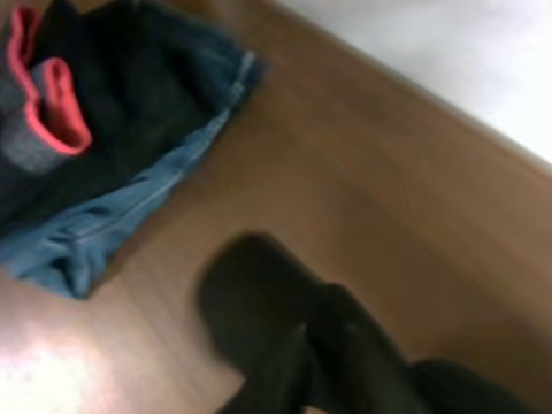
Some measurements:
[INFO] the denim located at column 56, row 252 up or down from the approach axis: down
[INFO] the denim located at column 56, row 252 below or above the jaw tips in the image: above
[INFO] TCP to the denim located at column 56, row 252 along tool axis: 275 mm
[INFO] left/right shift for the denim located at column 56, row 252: left: 295 mm
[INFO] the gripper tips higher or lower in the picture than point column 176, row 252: lower
